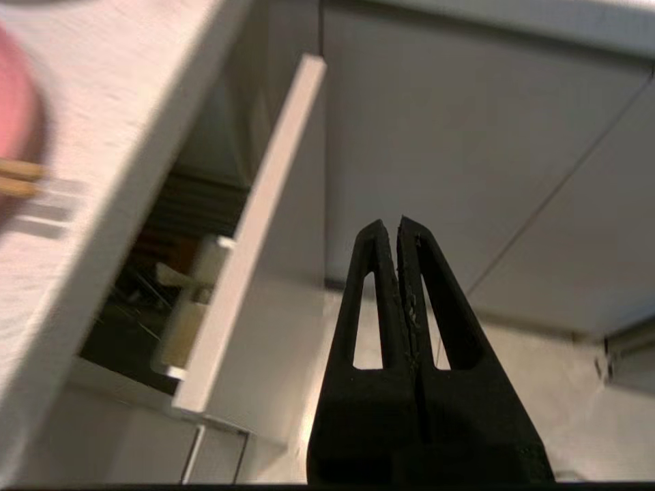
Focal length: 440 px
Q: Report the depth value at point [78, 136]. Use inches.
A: 11.0
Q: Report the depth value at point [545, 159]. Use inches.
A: 21.4
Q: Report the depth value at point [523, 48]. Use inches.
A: 16.4
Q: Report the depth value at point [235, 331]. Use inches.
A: 12.0
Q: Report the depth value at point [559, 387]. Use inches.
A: 39.9
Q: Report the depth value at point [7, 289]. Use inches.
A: 9.1
